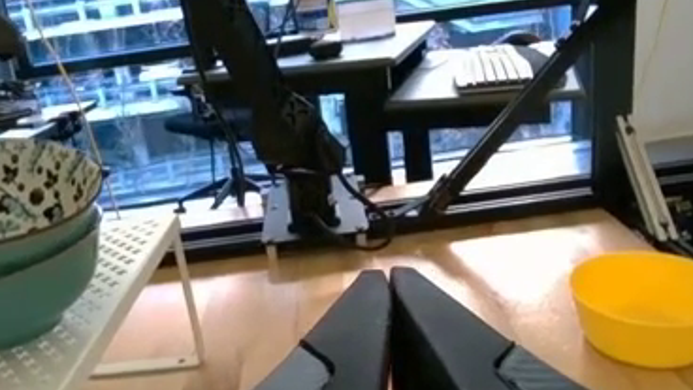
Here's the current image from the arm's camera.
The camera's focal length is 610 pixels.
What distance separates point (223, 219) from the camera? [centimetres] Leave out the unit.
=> 82
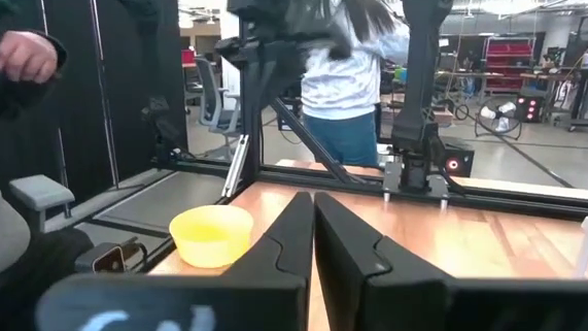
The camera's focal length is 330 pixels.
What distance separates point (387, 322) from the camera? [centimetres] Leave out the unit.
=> 5
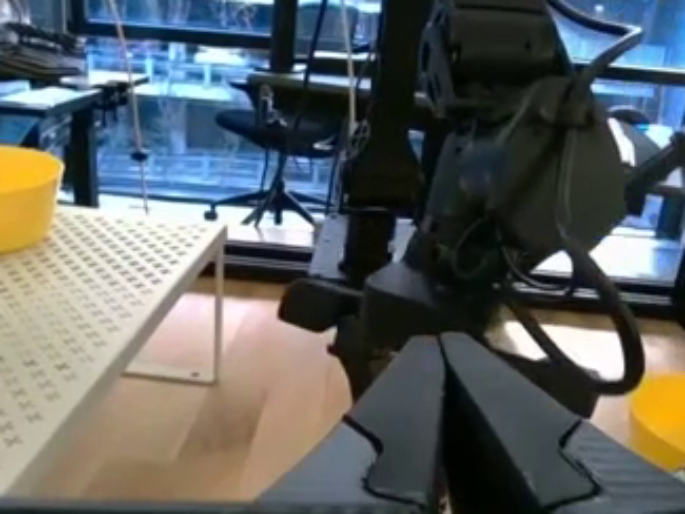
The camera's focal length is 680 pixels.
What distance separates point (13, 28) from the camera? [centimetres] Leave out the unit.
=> 224
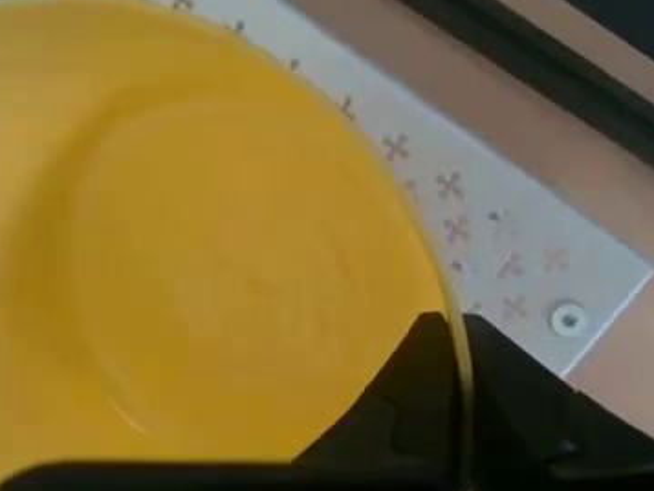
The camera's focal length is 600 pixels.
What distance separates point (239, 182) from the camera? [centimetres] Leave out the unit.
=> 14
